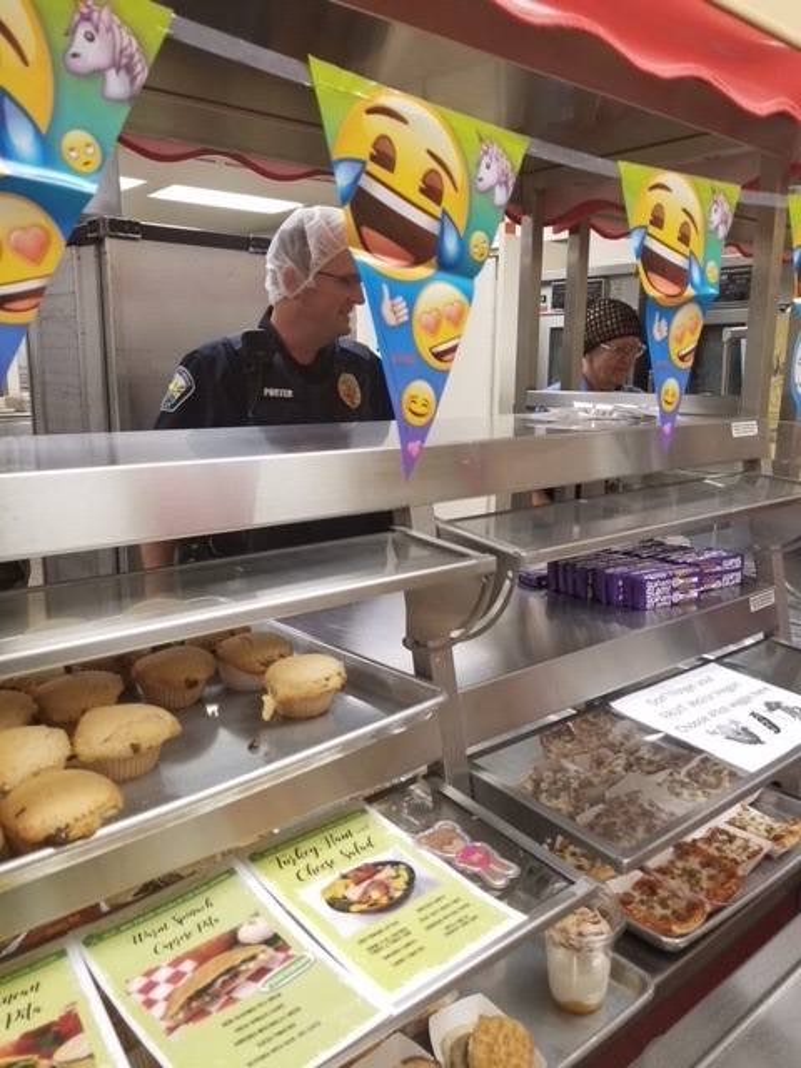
Give an estimate of the distance between the spot at (434,628) and the menu card located at (381,901).
Options: 0.31 m | 0.14 m

0.31 m

Need the closer of the spot at (399,222) and the pizza slice located at (701,873) to the camera.
Options: the spot at (399,222) | the pizza slice located at (701,873)

the spot at (399,222)

Please estimate how far the pizza slice located at (701,873) lies from the spot at (750,828).
Options: 0.31 m | 0.47 m | 0.20 m | 0.14 m

0.14 m

